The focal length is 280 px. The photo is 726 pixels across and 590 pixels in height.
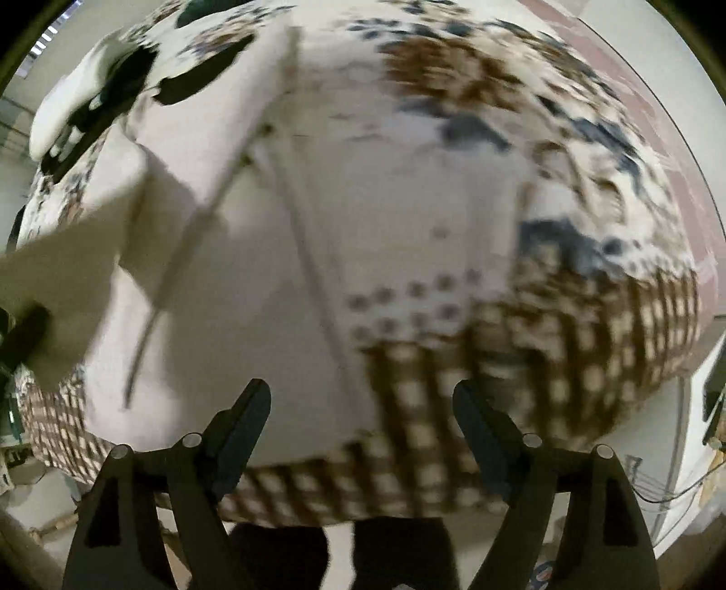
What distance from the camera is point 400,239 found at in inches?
6.47

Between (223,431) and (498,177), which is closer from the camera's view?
(223,431)

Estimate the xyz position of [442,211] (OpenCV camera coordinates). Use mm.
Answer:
(53, -60, 162)

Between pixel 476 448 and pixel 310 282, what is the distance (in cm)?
12.7

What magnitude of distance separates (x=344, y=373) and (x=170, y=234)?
0.568ft

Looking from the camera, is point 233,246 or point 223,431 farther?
point 233,246

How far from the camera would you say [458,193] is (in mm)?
161

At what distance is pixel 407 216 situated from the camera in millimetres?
165

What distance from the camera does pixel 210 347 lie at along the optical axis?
16.9 cm

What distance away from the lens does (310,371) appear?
160 mm

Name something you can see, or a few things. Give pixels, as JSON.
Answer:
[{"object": "lifted sleeve", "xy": [68, 282]}]

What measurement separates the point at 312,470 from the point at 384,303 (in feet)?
0.37

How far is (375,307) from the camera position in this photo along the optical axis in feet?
0.53

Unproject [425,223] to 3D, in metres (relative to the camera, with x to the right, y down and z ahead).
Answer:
(0.042, -0.051, 0.163)

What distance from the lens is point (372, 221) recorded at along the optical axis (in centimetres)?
16.7

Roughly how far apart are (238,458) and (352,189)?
16.1 cm

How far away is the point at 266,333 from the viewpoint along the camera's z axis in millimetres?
166
